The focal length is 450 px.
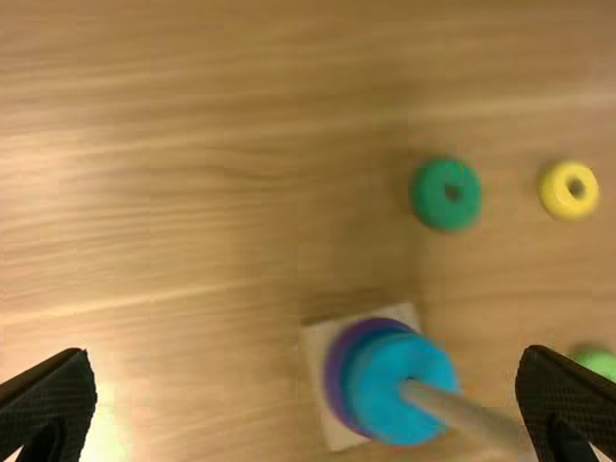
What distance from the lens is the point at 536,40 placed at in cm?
40.6

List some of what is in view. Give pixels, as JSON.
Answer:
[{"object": "dark blue ring", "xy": [352, 370]}]

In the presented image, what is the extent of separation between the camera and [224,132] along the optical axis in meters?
0.331

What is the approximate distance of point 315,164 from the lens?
0.344m

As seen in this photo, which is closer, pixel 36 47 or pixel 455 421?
pixel 455 421

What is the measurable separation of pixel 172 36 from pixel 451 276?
282 mm

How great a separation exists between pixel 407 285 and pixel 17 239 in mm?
276

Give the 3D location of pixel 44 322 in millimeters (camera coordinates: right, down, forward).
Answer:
(-171, 59, 289)

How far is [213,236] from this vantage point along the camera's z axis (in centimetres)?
32.0

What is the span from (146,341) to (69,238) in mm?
87

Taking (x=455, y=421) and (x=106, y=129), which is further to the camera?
(x=106, y=129)

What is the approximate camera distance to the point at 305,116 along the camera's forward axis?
347mm

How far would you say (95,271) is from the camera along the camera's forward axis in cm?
30.0

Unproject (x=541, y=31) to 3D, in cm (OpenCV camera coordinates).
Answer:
(21.6, -18.4, 40.9)

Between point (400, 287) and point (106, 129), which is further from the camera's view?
point (400, 287)

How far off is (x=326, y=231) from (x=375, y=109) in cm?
10.8

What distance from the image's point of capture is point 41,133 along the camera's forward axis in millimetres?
302

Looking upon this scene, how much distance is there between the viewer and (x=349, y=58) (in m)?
0.361
